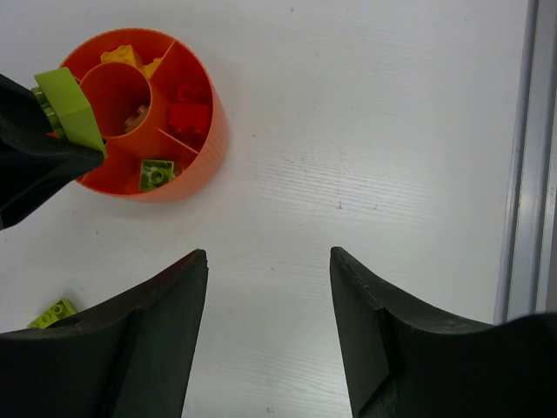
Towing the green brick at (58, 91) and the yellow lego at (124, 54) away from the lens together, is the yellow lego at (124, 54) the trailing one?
No
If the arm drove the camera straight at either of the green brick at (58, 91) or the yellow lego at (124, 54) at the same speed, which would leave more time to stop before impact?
The yellow lego
